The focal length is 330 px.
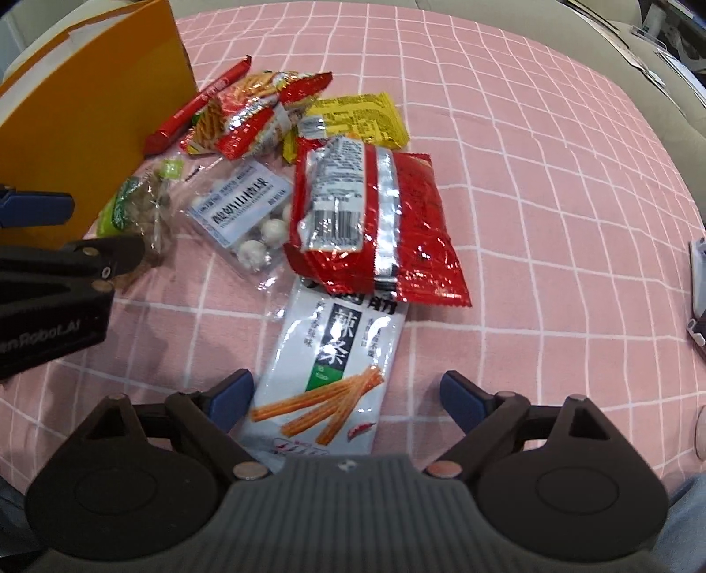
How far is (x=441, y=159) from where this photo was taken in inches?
8.06

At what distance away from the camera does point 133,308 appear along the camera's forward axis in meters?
0.162

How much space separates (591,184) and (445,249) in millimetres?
183

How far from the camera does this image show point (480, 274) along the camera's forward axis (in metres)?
0.174

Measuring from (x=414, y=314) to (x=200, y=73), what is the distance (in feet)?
1.033

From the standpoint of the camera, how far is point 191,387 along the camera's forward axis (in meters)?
0.150

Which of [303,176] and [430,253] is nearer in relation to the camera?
[430,253]

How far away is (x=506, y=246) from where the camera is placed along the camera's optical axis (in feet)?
0.596

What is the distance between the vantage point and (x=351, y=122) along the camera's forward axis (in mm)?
204

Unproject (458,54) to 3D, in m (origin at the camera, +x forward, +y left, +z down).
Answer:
(0.273, -0.118, -0.265)

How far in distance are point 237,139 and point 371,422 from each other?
0.526ft

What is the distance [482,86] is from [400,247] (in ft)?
0.772

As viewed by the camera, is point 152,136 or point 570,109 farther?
point 570,109

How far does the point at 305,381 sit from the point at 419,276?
0.067m

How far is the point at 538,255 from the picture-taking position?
0.180 metres

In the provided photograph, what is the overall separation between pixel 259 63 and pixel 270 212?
0.209 metres

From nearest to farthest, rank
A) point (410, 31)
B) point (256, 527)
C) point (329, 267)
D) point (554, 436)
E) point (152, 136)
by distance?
point (256, 527)
point (554, 436)
point (329, 267)
point (152, 136)
point (410, 31)

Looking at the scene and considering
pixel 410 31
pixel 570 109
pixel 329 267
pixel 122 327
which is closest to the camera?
pixel 329 267

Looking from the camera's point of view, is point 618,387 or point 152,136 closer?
point 618,387

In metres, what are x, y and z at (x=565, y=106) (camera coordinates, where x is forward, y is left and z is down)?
(0.252, -0.230, -0.204)

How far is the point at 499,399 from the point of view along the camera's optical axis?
90mm

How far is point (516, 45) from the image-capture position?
305 millimetres

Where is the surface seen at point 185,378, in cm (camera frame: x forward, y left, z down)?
(15.1, 8.4, 4.2)
